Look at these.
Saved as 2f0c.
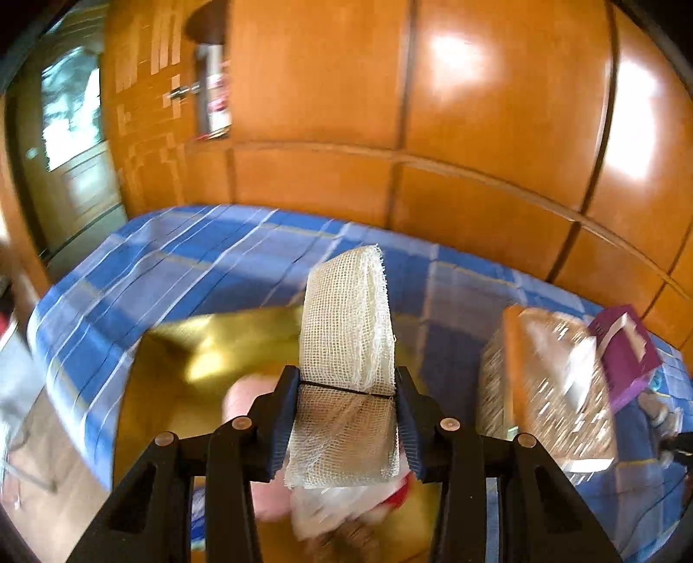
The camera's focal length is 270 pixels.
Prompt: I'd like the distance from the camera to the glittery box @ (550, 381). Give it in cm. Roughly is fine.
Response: The camera is separated from the glittery box @ (550, 381) by 16 centimetres.

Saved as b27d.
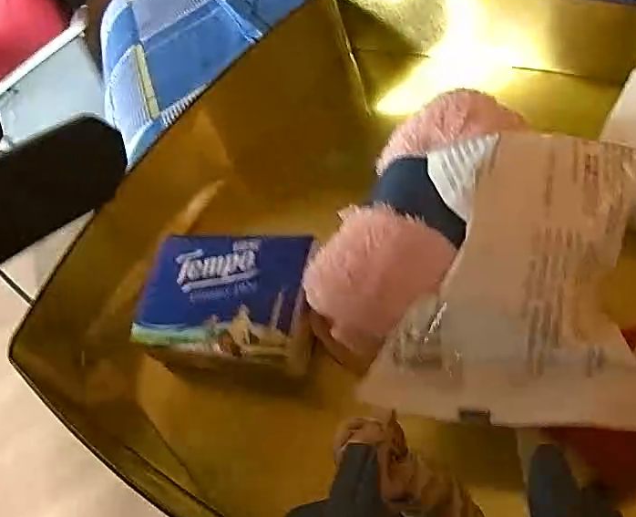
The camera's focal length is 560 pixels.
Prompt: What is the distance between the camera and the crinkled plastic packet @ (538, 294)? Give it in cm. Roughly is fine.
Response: The camera sees the crinkled plastic packet @ (538, 294) at a depth of 14 centimetres.

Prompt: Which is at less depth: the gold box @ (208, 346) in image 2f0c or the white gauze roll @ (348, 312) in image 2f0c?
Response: Of the gold box @ (208, 346) in image 2f0c and the white gauze roll @ (348, 312) in image 2f0c, the lower depth value goes to the white gauze roll.

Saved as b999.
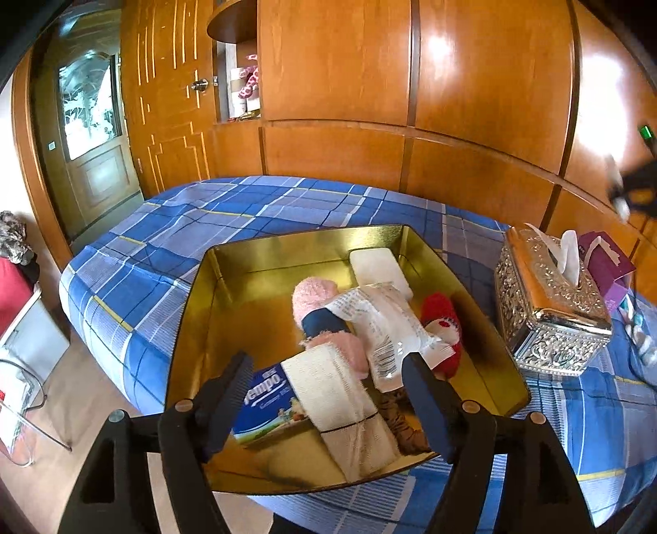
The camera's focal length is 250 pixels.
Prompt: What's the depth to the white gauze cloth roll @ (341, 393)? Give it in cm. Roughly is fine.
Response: The white gauze cloth roll @ (341, 393) appears at a camera distance of 16 centimetres.

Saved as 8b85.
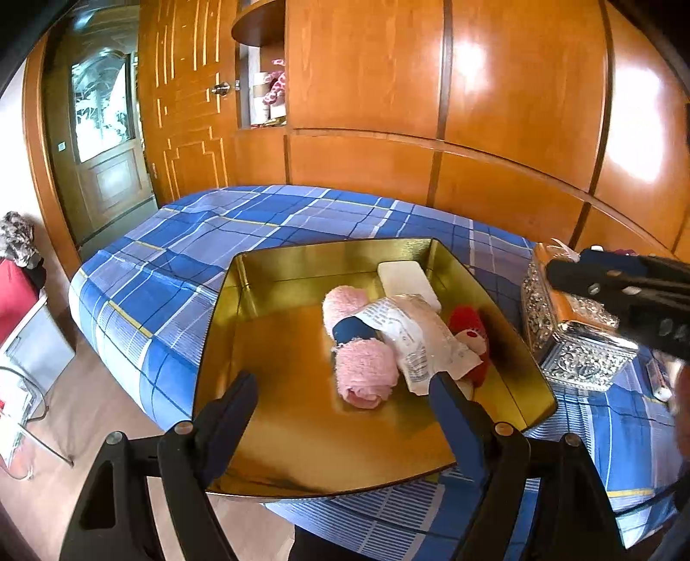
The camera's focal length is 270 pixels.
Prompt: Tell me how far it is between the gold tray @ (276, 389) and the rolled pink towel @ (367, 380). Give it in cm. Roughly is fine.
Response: The Euclidean distance from the gold tray @ (276, 389) to the rolled pink towel @ (367, 380) measures 9 centimetres.

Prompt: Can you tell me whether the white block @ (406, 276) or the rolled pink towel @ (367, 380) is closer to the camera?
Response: Between the white block @ (406, 276) and the rolled pink towel @ (367, 380), the one more in the foreground is the rolled pink towel.

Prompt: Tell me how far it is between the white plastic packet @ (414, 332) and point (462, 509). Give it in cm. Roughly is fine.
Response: The distance of the white plastic packet @ (414, 332) from point (462, 509) is about 16 centimetres.

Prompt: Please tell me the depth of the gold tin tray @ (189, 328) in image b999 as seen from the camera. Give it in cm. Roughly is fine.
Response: As far as I can tell, the gold tin tray @ (189, 328) in image b999 is 22 centimetres from the camera.

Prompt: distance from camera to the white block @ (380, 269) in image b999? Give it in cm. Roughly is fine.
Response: The distance between the lens and the white block @ (380, 269) in image b999 is 31 centimetres.

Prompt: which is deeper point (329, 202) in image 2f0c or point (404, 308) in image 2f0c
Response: When point (329, 202) in image 2f0c and point (404, 308) in image 2f0c are compared by camera distance, the farther is point (329, 202) in image 2f0c.

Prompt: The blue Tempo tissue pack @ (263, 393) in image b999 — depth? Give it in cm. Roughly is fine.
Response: The distance from the camera to the blue Tempo tissue pack @ (263, 393) in image b999 comes out to 17 centimetres.

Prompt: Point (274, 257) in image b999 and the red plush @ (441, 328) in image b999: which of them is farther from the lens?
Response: Of the pair point (274, 257) in image b999 and the red plush @ (441, 328) in image b999, the one farther out is point (274, 257) in image b999.

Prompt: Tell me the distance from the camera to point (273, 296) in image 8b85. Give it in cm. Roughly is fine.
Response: The depth of point (273, 296) in image 8b85 is 33 centimetres.

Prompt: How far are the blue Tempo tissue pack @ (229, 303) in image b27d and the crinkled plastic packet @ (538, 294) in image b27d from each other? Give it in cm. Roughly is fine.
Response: The distance from the blue Tempo tissue pack @ (229, 303) in image b27d to the crinkled plastic packet @ (538, 294) in image b27d is 12 centimetres.

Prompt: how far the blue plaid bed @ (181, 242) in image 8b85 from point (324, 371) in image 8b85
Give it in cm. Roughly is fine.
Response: As the crow flies, the blue plaid bed @ (181, 242) in image 8b85 to point (324, 371) in image 8b85 is 41 centimetres.

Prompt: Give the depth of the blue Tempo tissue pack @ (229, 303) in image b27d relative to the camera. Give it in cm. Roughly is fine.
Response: The blue Tempo tissue pack @ (229, 303) in image b27d sits 21 centimetres from the camera.

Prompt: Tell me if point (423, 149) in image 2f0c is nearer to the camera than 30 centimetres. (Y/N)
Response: N

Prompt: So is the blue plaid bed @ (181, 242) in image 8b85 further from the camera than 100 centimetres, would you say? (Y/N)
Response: N

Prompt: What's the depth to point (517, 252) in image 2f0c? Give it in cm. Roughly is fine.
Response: Point (517, 252) in image 2f0c has a depth from the camera of 45 centimetres.

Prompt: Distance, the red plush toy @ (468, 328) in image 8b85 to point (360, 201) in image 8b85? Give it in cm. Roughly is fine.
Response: The real-world distance between the red plush toy @ (468, 328) in image 8b85 and point (360, 201) in image 8b85 is approximately 42 centimetres.

